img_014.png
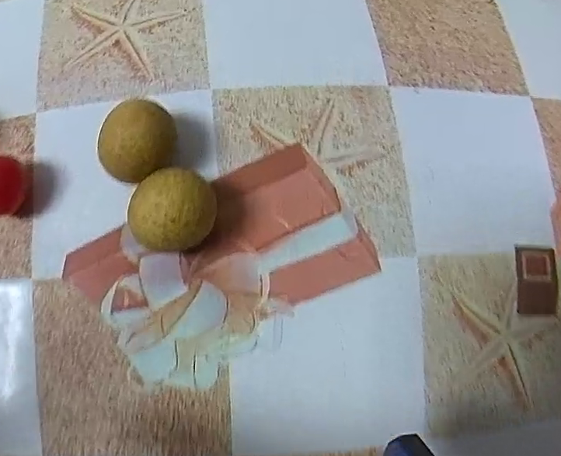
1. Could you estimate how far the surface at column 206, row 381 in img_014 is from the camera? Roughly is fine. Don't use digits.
One hundred forty-five millimetres.
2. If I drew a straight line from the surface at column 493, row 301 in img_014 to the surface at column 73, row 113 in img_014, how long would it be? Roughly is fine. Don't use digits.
One hundred sixty-four millimetres.
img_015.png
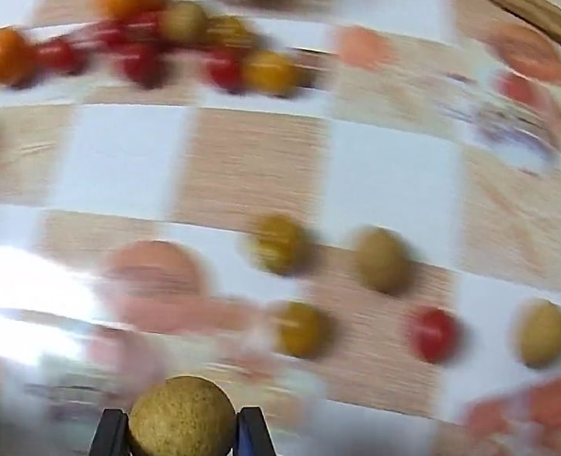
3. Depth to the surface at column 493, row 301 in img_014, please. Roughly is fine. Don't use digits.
One hundred fifty-eight millimetres.
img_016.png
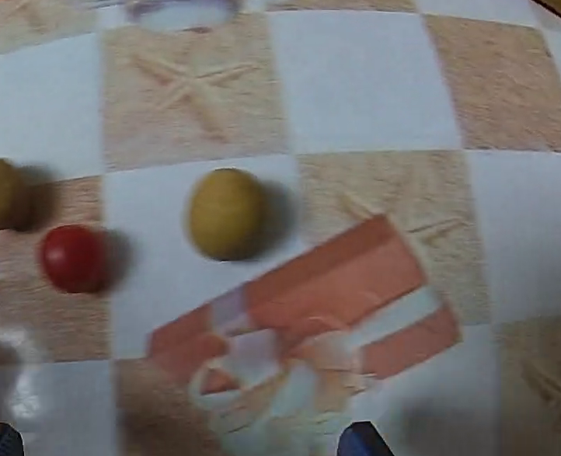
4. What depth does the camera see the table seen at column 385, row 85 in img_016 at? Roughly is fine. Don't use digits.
One hundred seventy-four millimetres.
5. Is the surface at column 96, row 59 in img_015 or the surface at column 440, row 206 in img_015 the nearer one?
The surface at column 440, row 206 in img_015.
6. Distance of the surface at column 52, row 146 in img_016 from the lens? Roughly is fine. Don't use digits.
One hundred fifty-seven millimetres.
